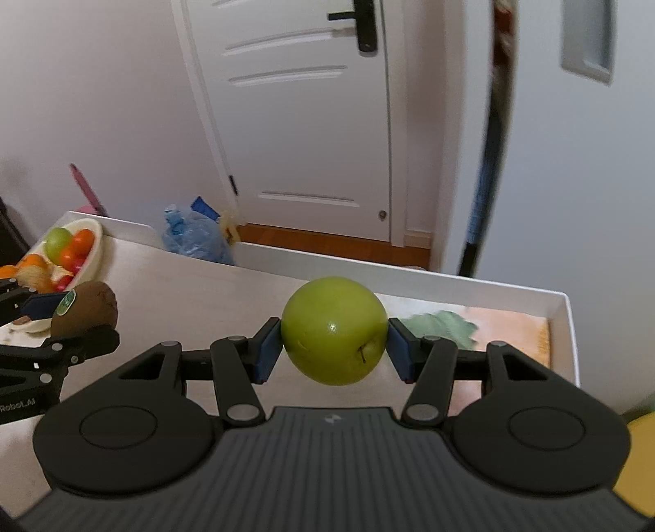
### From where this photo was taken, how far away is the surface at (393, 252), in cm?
133.3 centimetres.

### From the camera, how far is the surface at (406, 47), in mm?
766 millimetres.

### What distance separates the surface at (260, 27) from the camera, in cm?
84.5 centimetres.

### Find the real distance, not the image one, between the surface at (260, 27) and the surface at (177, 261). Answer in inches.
38.9 inches.

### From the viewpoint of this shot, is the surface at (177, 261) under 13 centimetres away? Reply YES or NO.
NO.

